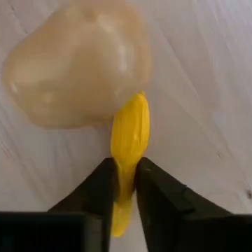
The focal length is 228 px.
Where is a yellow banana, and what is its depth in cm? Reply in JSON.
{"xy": [129, 137], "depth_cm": 9.3}
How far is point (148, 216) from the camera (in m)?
0.08
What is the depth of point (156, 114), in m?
0.10
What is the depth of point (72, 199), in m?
0.07
